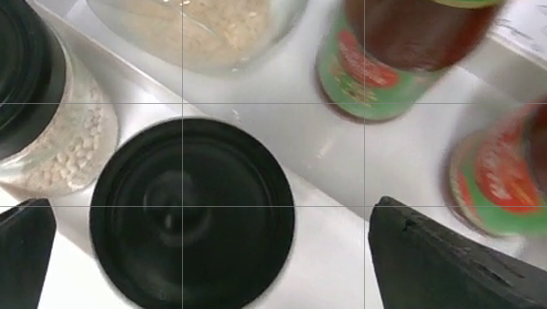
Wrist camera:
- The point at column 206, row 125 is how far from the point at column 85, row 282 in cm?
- Roughly 13.8cm.
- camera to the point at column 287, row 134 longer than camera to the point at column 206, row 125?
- Yes.
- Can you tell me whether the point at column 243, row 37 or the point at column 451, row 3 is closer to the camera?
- The point at column 451, row 3.
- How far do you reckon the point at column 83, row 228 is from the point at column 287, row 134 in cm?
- Roughly 11.2cm.
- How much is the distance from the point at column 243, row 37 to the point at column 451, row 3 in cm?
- Roughly 10.3cm.
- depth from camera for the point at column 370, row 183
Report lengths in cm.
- Roughly 28.0cm.
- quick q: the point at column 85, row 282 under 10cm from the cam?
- No.
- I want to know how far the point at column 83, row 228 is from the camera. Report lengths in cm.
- Roughly 26.8cm.
